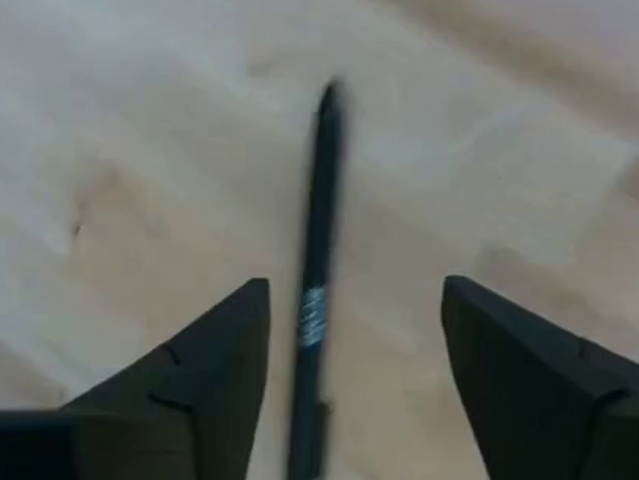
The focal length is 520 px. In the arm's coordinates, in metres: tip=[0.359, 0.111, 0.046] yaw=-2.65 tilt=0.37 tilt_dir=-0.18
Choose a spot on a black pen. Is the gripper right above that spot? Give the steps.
Black pen: pixel (319, 253)
Where the gripper would land: (408, 254)
Gap right in the image ≈ -0.029 m
Gap up in the image ≈ -0.001 m
Image right, in the arm's axes = (cos(yaw), sin(yaw)) = (cos(-2.65), sin(-2.65)) = (-0.882, -0.472)
Image up, in the arm's axes = (-sin(yaw), cos(yaw)) = (0.472, -0.882)
Move = gap right × image right + gap up × image up = -0.029 × (-0.882, -0.472) + (-0.001) × (0.472, -0.882) = (0.025, 0.015) m
New position = tip + move = (0.359, 0.111) + (0.025, 0.015) = (0.384, 0.126) m
Length of the move = √(0.025² + 0.015²) = 0.029 m
Lined up (within 0.02 m)? 0.029 ≥ 0.02, so no
